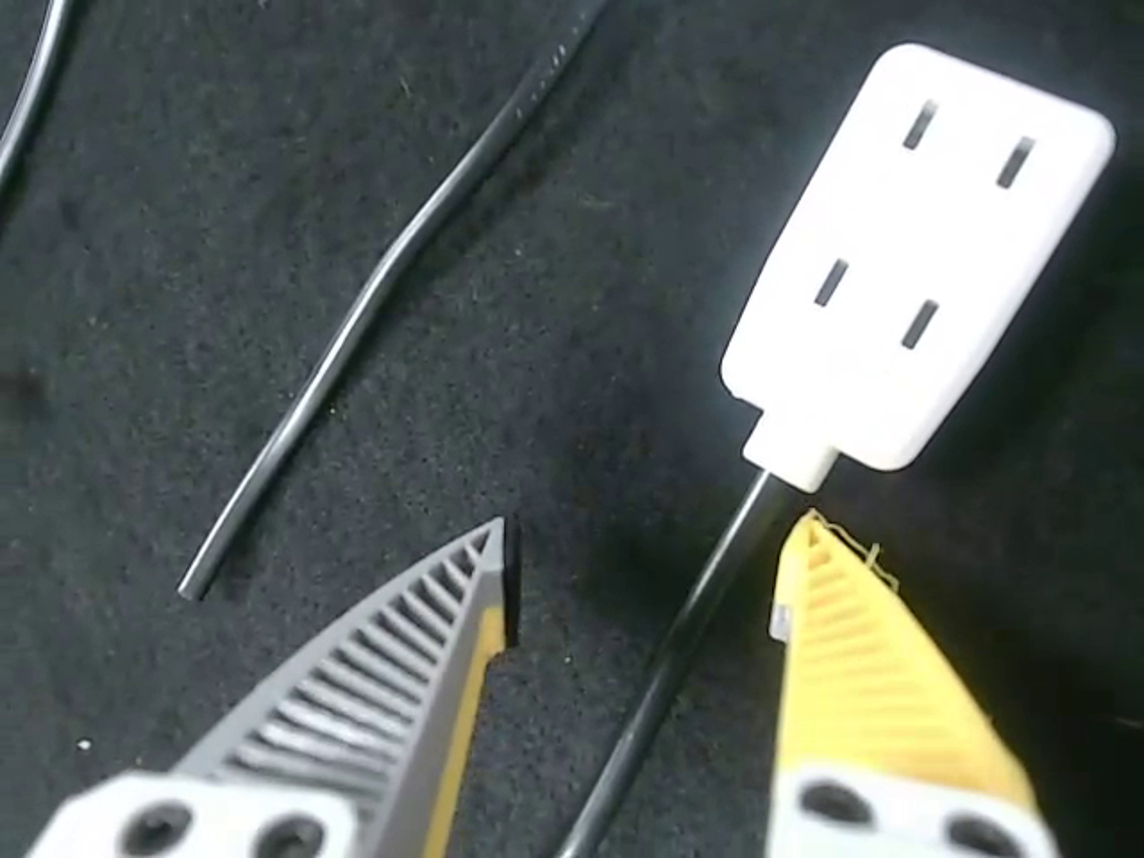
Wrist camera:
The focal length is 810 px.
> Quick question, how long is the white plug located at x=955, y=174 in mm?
58 millimeters
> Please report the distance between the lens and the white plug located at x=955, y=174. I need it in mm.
102 millimeters
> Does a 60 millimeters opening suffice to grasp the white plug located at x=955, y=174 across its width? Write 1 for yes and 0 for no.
1
